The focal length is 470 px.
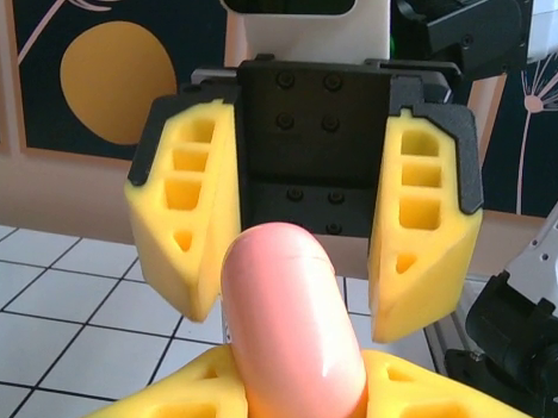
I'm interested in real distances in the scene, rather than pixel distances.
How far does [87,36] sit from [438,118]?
670mm

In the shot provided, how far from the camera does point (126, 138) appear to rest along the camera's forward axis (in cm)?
73.2

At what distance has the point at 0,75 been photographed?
0.714 m

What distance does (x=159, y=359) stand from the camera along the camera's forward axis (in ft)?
1.632

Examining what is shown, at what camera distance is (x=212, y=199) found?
0.407ft

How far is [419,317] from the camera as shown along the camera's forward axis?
0.386 ft

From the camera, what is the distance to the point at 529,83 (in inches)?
24.83

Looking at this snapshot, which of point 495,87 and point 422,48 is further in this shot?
point 495,87

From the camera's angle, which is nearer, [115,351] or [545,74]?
[115,351]

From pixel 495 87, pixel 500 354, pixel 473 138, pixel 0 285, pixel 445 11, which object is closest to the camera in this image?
pixel 473 138

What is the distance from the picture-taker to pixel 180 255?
0.115 m

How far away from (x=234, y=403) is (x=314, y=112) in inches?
4.51

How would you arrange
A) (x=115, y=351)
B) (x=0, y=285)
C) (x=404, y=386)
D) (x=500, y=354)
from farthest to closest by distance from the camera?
(x=0, y=285) → (x=115, y=351) → (x=500, y=354) → (x=404, y=386)

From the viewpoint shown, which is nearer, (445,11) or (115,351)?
(445,11)

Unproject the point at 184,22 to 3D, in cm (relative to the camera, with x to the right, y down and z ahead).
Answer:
(-13.3, -26.2, 66.1)

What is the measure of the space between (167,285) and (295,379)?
6.1 cm

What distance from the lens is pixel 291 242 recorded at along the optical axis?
85mm

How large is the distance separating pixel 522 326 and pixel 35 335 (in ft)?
1.583

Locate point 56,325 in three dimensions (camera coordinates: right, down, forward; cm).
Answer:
(-24.7, 13.0, 52.8)

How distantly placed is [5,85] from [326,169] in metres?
0.714

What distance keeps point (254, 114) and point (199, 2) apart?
0.552m

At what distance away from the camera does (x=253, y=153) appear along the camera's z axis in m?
0.177

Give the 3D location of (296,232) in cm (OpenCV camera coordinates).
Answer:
(0.3, 0.4, 8.7)
